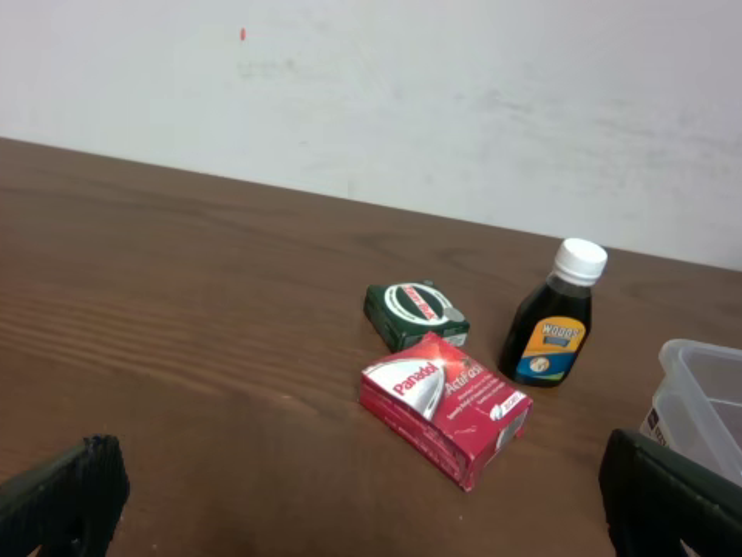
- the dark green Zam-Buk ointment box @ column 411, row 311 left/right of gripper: right
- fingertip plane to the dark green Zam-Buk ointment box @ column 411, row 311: 26.7 cm
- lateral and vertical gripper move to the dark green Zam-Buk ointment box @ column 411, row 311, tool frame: 4.6 cm to the right, 12.1 cm down
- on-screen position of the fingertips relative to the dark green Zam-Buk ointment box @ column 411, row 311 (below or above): below
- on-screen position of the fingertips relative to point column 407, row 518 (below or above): above
